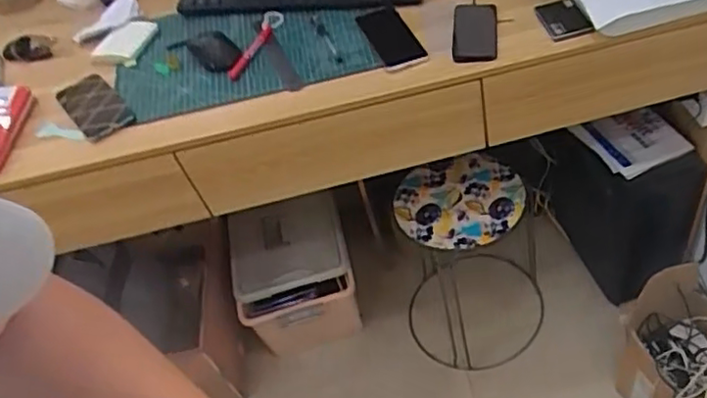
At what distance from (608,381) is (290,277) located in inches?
31.37

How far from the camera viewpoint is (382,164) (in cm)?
105.8

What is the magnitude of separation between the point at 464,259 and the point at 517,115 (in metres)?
0.687

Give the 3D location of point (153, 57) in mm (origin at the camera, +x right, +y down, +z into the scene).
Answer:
(-325, -232, 1178)

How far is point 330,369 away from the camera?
157.7 centimetres

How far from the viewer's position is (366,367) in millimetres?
1557

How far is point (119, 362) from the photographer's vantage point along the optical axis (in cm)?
39.9

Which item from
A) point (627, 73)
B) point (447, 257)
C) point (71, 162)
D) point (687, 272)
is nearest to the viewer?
point (627, 73)

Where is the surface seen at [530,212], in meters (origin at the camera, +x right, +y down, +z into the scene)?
(0.481, 0.033, 1.642)

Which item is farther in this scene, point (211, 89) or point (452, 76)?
point (211, 89)

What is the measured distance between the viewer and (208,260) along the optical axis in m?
1.645

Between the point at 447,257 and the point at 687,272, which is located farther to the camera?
the point at 447,257

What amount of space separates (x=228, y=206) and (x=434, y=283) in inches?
28.02

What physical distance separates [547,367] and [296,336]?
62.7cm

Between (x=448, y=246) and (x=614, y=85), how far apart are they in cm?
43.5

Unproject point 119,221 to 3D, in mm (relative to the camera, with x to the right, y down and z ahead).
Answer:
(-377, 43, 1139)

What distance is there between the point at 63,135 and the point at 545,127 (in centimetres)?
75.6

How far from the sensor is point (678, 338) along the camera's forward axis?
126.0cm

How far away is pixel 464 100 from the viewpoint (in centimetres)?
99.5

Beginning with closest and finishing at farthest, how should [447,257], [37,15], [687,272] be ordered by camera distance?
[687,272] → [37,15] → [447,257]

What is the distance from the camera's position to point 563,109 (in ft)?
3.362

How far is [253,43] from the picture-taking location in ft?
3.861

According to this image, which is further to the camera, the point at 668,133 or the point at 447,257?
the point at 447,257
